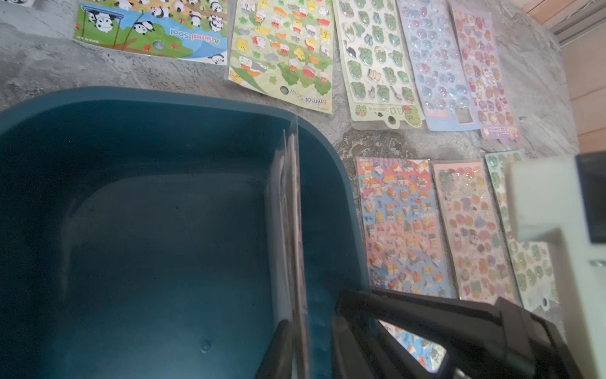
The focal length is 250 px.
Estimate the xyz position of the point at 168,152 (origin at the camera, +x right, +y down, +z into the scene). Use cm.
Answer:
(-8.2, -2.1, 16.0)

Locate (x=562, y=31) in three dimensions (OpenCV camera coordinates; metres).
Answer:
(0.511, -0.290, 0.477)

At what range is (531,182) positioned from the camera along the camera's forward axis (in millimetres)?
90

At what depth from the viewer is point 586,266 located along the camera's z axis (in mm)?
78

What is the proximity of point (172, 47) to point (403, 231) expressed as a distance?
242mm

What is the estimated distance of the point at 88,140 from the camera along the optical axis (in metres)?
0.131

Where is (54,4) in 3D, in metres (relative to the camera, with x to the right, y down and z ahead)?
(-0.159, -0.111, 0.167)

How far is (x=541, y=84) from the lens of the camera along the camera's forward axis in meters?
0.412

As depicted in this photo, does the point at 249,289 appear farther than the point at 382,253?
No

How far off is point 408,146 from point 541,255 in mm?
246

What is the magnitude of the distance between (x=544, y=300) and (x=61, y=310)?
0.473 metres

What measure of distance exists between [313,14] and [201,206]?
0.659 ft

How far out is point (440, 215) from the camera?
0.268 metres

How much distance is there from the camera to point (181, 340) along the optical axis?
0.529 ft

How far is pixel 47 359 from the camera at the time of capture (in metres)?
0.137

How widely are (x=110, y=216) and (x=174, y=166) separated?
0.045 metres

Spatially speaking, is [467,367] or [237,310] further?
[237,310]

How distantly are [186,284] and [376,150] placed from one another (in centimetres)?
19.4

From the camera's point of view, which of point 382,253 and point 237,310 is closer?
point 237,310

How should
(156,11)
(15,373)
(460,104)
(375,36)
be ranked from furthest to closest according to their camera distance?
1. (460,104)
2. (375,36)
3. (156,11)
4. (15,373)

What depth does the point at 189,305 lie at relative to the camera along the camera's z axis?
0.543 feet

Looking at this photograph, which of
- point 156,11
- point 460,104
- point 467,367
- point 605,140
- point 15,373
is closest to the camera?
point 467,367

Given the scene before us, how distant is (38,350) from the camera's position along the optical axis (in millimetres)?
136
